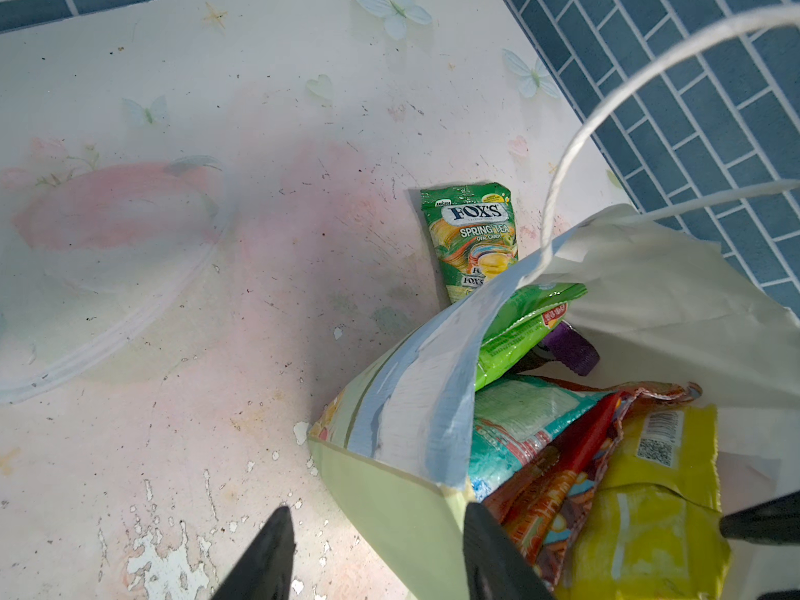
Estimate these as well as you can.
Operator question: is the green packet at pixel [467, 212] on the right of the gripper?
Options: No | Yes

Yes

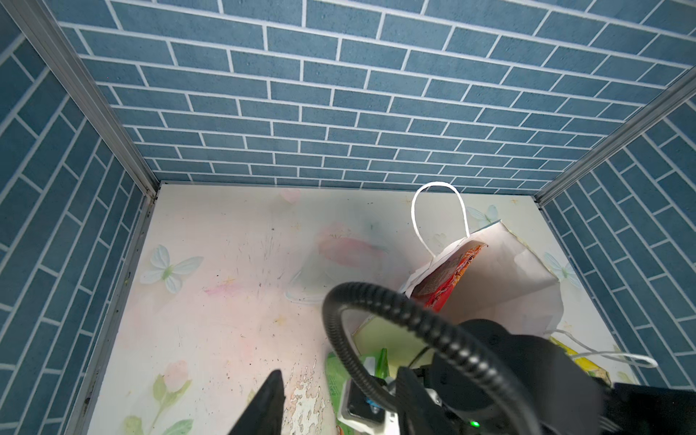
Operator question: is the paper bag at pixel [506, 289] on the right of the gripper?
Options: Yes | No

Yes

